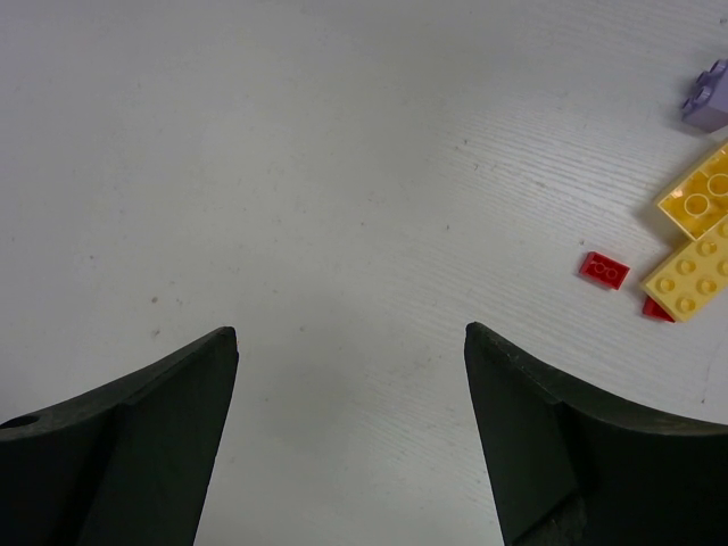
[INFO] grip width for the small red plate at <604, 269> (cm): 1.9
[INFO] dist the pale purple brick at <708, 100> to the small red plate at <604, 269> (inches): 4.2
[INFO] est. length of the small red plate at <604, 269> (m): 0.027
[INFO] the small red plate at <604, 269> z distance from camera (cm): 28.1
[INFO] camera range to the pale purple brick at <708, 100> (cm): 24.8
